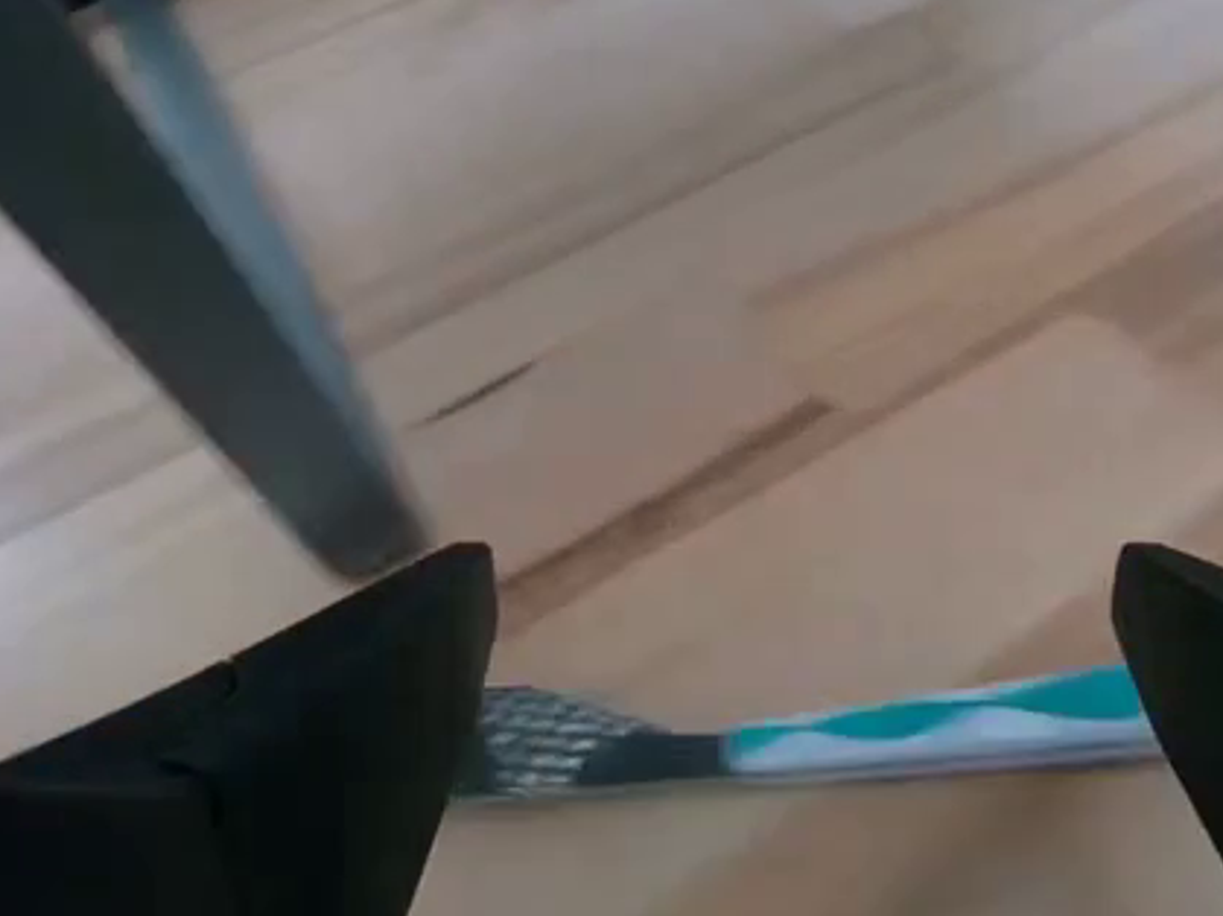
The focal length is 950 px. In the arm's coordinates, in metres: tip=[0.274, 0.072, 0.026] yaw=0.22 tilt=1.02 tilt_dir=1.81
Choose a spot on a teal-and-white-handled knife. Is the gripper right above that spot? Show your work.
Teal-and-white-handled knife: at (955, 727)
Spot straight below the gripper: (802, 708)
Error right in the picture ≈ 0.020 m
Error up in the picture ≈ -0.006 m
Picture right, in the arm's axes = (cos(yaw), sin(yaw)) = (cos(0.22), sin(0.22)) = (0.976, 0.218)
Picture up, in the arm's axes = (-sin(yaw), cos(yaw)) = (-0.218, 0.976)
Move = error right * picture right + error up * picture up = 0.020 * (0.976, 0.218) + (-0.006) * (-0.218, 0.976) = (0.021, -0.001) m
Goal = tip + move = (0.274, 0.072) + (0.021, -0.001) = (0.295, 0.071) m
Length of the move = sqrt(0.021^2 + (-0.001)^2) = 0.021 m
Lined up (within 0.02 m)? 0.021 >= 0.02, so no
